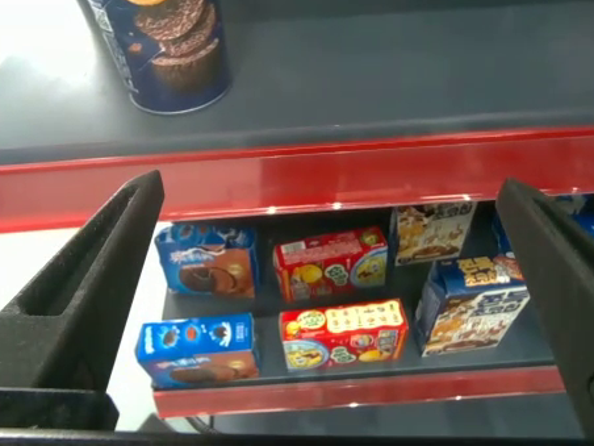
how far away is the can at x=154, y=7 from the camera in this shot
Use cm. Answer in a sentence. From the viewpoint of this photo, the can at x=154, y=7 is 21 cm away.
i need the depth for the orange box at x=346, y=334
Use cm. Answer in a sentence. The orange box at x=346, y=334 sits 50 cm from the camera.
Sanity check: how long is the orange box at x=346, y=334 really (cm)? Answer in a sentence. Based on the photo, the length of the orange box at x=346, y=334 is estimated at 15 cm.
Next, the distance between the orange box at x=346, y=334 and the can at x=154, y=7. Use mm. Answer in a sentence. The distance from the orange box at x=346, y=334 to the can at x=154, y=7 is 398 mm.
